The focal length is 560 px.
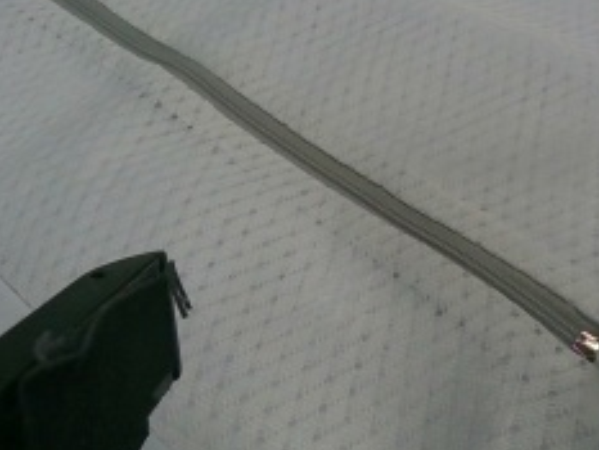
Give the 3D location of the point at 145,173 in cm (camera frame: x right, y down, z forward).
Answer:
(-5.1, -1.7, 20.2)

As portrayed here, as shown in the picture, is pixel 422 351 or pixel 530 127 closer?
pixel 422 351

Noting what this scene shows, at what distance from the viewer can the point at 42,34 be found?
255 millimetres

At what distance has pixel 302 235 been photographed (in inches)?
6.98

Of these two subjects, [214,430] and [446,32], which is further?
[446,32]

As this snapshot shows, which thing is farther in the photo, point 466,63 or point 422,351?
point 466,63

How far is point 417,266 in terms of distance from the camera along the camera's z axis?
6.43 inches

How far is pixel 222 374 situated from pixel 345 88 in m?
0.112

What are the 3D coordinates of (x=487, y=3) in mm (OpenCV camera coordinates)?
(78, -93, 226)

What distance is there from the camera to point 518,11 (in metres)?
0.221

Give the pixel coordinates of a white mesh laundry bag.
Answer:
(469,160)

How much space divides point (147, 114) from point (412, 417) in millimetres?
145

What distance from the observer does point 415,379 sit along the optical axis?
0.146 metres

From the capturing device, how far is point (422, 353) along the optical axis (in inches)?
5.87

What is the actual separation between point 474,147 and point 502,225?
32 mm

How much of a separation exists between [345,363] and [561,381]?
57mm

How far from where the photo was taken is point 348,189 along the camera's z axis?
0.184 meters

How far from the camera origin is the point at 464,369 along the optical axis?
0.144 meters
